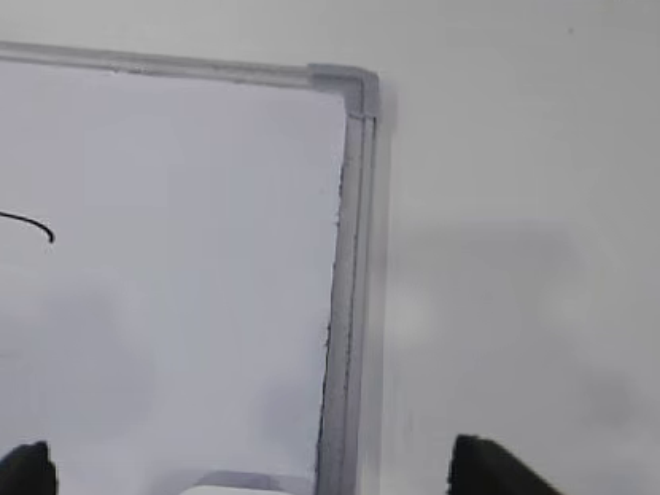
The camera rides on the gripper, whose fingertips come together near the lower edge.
Align with the black curved marker stroke at (2, 214): left or right?
(1) right (2) left
Answer: 2
What's the distance from my viewpoint to the black curved marker stroke at (2, 214)?
(1) 8.6 inches (2) 35.7 inches (3) 17.5 inches
Answer: 3
